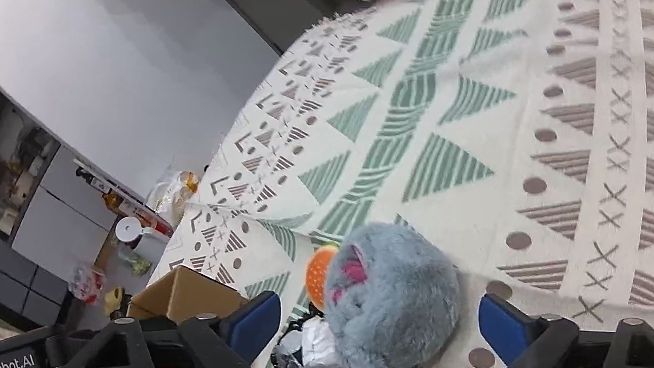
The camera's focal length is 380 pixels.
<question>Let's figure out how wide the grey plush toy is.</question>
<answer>For the grey plush toy, the width is 0.086 meters.</answer>
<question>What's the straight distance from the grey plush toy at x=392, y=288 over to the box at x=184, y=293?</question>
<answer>Straight-line distance, the grey plush toy at x=392, y=288 to the box at x=184, y=293: 0.217 meters.</answer>
